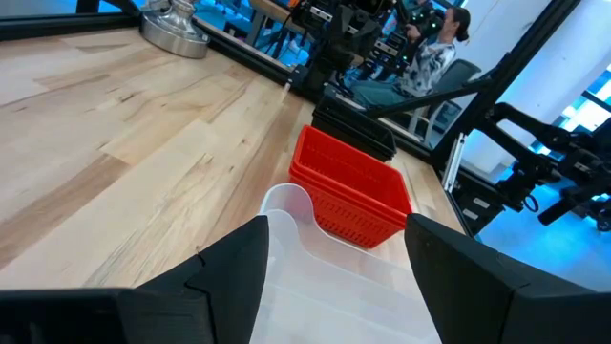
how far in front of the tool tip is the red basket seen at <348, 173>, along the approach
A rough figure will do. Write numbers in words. thirty-two centimetres
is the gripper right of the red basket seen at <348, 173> no
